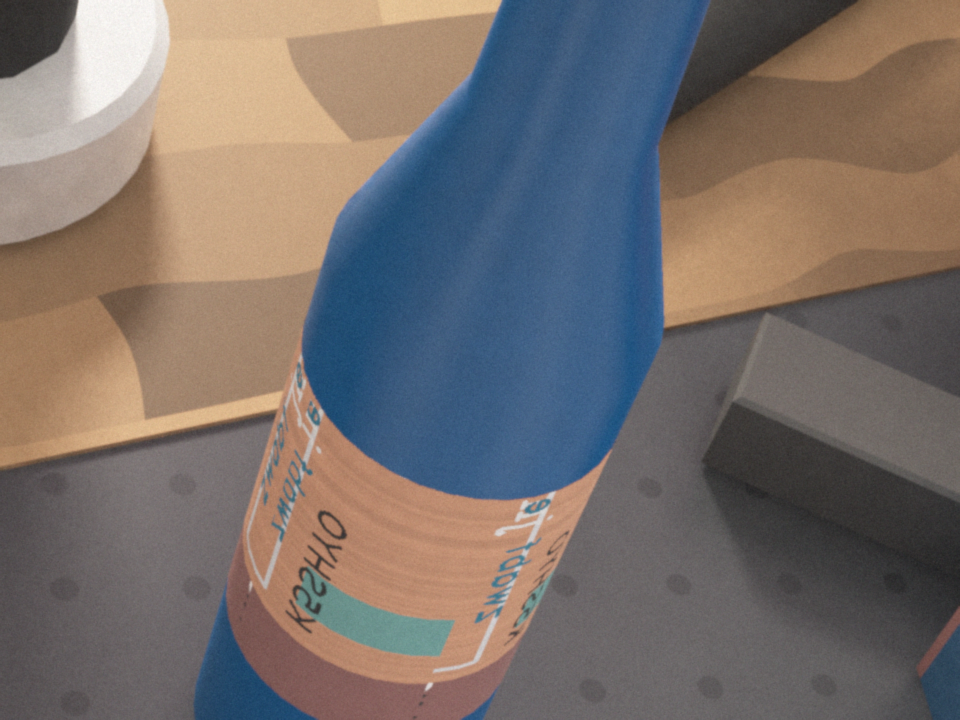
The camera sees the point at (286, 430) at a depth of 401 millimetres.
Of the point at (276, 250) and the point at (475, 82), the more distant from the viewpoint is the point at (276, 250).
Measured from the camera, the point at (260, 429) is 531 millimetres away.
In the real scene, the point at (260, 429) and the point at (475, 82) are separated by 198 millimetres, point to point.
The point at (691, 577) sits 535 millimetres from the camera.
